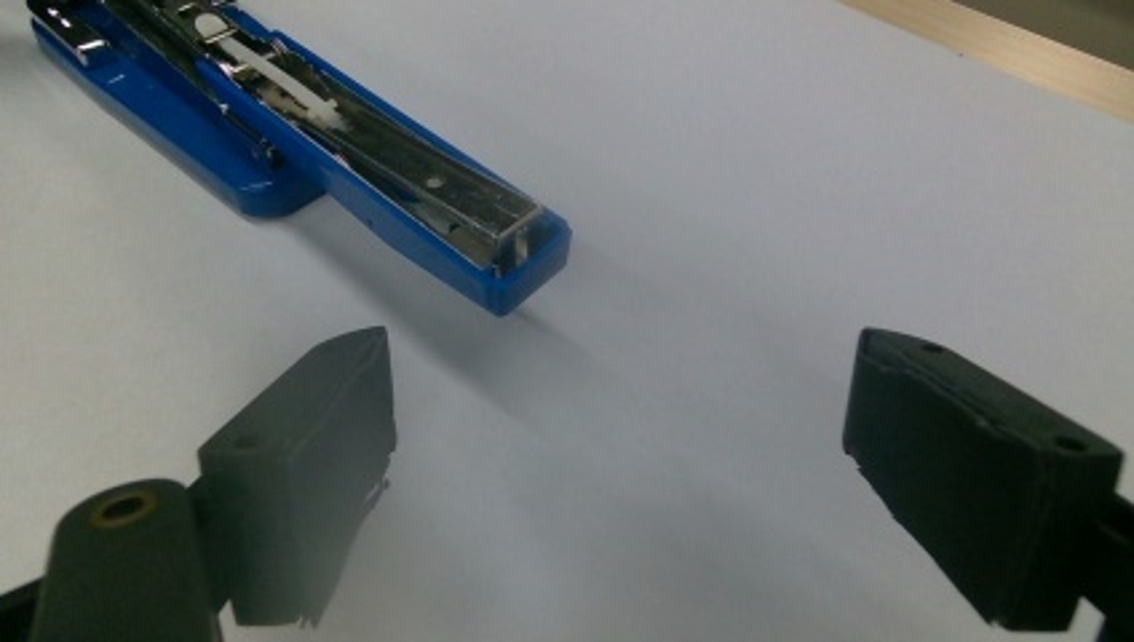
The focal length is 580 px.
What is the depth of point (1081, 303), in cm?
17.4
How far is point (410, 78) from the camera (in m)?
0.208
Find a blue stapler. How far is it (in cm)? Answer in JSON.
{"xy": [282, 132], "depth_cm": 14.7}
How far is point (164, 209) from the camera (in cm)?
16.5
